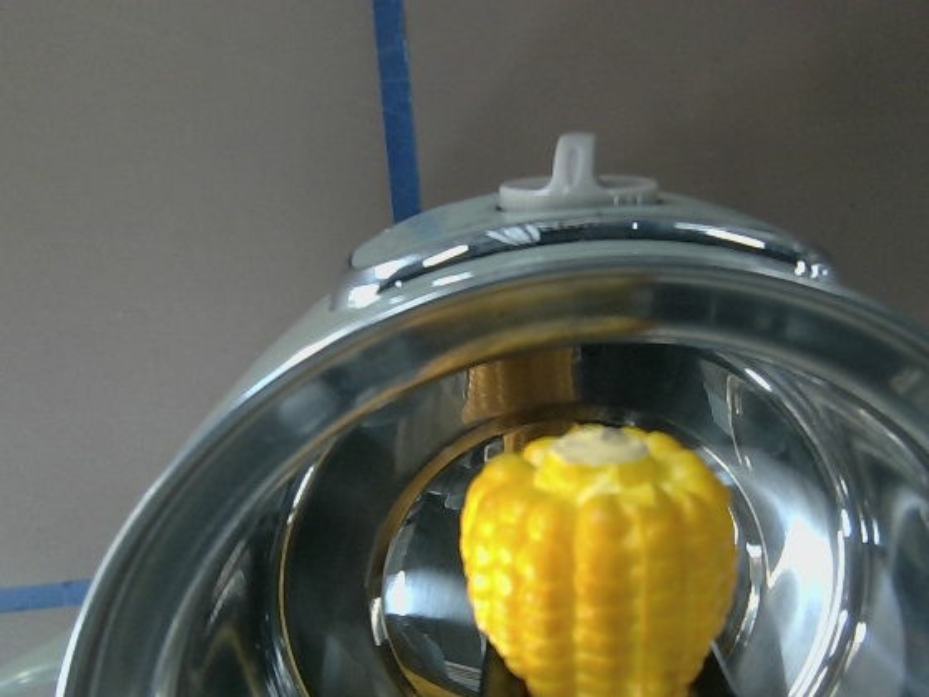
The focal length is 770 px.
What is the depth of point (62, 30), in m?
0.246
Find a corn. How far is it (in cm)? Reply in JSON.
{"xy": [599, 551], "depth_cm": 12.9}
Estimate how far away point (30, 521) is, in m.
0.286
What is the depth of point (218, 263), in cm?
26.8
